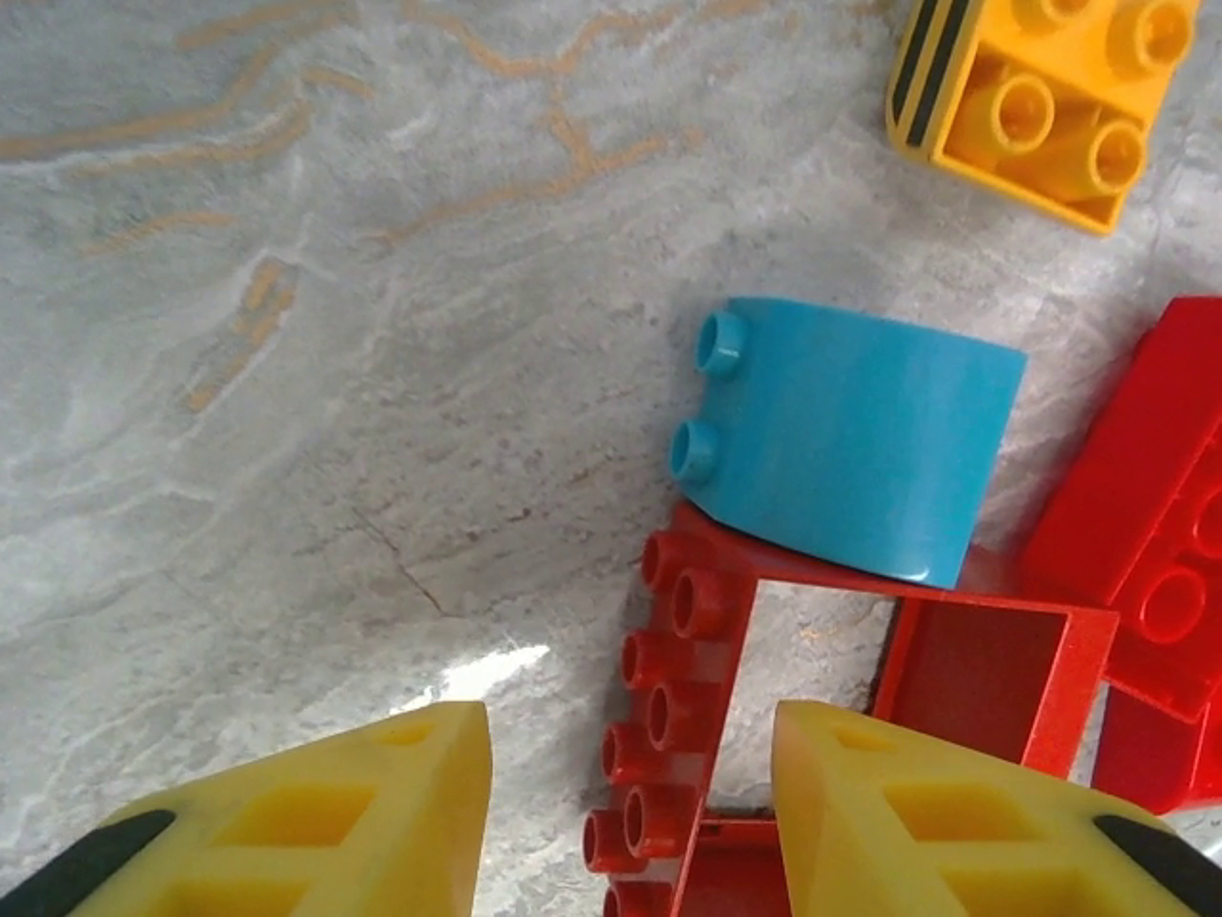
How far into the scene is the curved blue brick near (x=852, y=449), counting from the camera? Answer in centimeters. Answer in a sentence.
The curved blue brick near (x=852, y=449) sits 9.5 centimeters from the camera.
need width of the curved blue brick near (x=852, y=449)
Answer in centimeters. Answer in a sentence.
Side to side, the width of the curved blue brick near (x=852, y=449) is about 4.0 centimeters.
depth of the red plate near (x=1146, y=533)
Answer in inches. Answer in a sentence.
The red plate near (x=1146, y=533) lies at roughly 4.5 inches from the camera.
